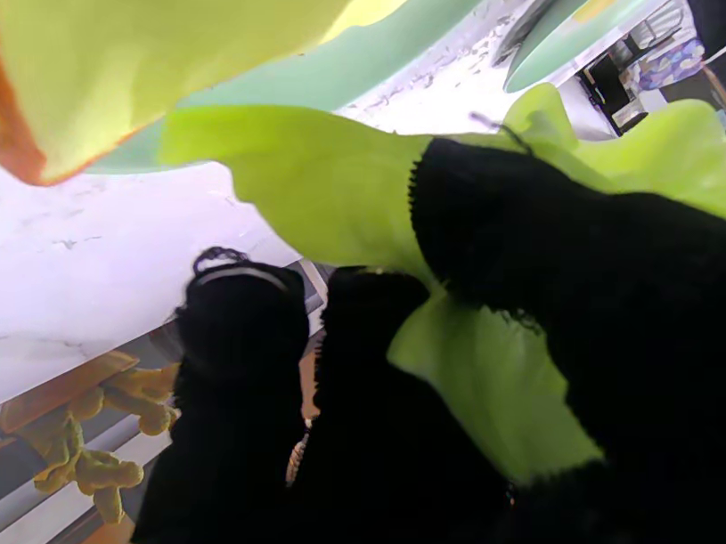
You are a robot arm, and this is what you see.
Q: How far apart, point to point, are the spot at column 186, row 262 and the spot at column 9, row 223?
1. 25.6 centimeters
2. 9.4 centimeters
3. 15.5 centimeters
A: 3
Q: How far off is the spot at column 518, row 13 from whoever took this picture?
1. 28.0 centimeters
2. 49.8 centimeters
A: 1
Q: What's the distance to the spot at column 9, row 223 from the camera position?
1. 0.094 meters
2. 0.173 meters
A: 2
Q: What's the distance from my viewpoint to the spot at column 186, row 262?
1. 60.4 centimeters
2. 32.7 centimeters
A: 2
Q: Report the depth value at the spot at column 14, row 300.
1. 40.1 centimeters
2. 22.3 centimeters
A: 2
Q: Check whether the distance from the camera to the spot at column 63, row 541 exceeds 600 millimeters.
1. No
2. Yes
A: 1
